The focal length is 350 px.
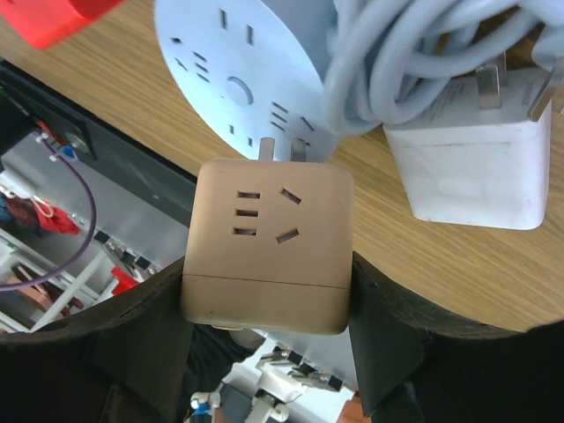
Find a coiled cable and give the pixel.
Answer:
(423,53)

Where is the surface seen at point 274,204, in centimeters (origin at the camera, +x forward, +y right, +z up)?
(12.1, -0.3, 0.3)

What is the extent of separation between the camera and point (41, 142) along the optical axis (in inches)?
19.19

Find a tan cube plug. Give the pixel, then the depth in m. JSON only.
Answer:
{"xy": [269, 248], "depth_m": 0.117}

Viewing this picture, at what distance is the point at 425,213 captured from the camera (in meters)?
0.164

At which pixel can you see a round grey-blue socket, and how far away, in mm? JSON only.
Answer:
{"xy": [239, 74], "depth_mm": 148}

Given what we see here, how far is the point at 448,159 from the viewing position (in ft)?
0.433

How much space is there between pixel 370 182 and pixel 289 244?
4.56 inches

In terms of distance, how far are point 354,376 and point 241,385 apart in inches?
65.81

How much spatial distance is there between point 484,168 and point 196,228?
0.107 m

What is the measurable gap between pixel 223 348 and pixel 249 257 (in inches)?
38.41

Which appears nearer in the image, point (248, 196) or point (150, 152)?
point (248, 196)

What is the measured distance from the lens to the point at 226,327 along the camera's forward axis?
0.121 meters

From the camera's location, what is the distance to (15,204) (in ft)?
6.546

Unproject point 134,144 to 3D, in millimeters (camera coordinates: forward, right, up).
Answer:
(349, -150, 70)

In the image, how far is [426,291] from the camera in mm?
294

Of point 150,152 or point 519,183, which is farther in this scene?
point 150,152

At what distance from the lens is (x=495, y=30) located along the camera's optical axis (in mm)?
109

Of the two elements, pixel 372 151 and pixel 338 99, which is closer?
pixel 338 99

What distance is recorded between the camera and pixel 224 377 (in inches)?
40.98
